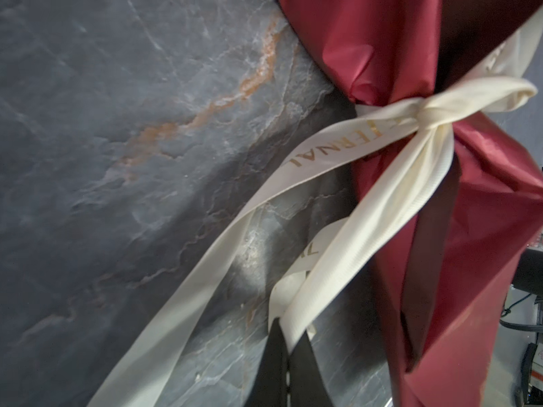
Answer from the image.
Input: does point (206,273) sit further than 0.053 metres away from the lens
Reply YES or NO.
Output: YES
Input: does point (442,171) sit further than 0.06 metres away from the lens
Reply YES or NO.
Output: YES
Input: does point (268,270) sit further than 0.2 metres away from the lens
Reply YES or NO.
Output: NO
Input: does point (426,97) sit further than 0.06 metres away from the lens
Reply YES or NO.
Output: YES
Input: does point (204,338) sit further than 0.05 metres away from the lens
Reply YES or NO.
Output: YES
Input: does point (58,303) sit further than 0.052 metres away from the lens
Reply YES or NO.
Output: YES
